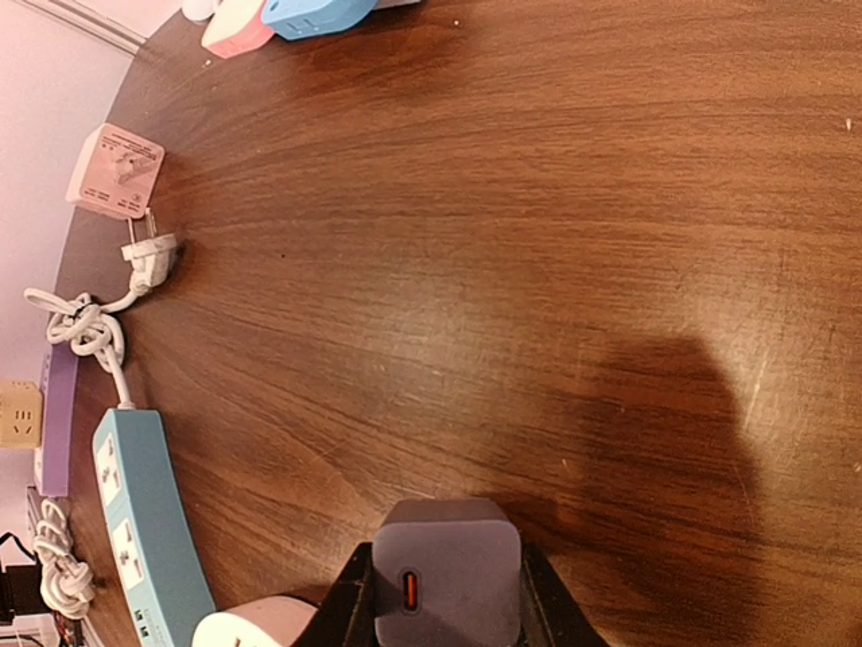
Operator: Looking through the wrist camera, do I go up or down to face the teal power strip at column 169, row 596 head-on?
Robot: Down.
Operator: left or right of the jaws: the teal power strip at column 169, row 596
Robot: Left.
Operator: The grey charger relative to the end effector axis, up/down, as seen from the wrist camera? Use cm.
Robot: Up by 1.6cm.
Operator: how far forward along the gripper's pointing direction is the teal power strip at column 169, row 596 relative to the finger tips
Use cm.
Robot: 3.5cm.
